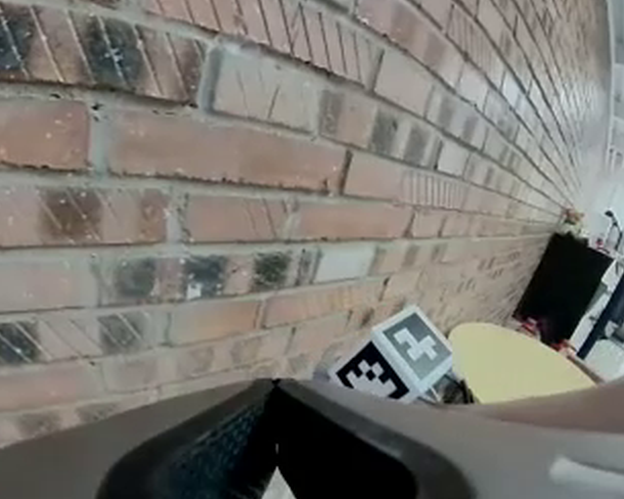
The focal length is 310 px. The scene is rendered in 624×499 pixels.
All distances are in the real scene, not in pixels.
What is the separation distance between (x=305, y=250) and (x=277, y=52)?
0.22m

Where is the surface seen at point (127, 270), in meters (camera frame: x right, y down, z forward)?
(-0.159, 0.020, 0.239)

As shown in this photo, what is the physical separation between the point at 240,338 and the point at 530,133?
90.9 centimetres

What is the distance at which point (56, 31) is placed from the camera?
0.13 meters

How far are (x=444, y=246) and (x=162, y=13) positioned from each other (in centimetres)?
62.5

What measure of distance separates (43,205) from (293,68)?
9.29 inches

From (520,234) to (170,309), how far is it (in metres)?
1.27

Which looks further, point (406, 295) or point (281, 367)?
point (406, 295)

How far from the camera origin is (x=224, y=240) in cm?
28.9

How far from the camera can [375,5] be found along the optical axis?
0.891 feet

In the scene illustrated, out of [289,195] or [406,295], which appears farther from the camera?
[406,295]

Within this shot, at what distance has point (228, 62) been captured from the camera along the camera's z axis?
214 mm

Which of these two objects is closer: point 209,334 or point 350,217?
point 209,334

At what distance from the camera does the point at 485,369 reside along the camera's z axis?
0.81 m

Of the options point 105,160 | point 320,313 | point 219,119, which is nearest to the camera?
point 105,160

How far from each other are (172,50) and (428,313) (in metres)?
0.76

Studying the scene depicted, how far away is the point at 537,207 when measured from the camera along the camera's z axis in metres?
1.15

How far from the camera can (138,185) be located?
0.703 feet

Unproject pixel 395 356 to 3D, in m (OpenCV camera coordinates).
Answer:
(0.068, 0.086, 0.241)

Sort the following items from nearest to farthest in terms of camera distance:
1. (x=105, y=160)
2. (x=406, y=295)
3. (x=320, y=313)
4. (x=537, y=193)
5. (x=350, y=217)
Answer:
(x=105, y=160), (x=350, y=217), (x=320, y=313), (x=406, y=295), (x=537, y=193)

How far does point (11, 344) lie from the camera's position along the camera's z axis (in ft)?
0.62

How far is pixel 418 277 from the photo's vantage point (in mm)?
613

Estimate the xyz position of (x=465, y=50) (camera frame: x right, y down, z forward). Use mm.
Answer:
(241, -299, 401)
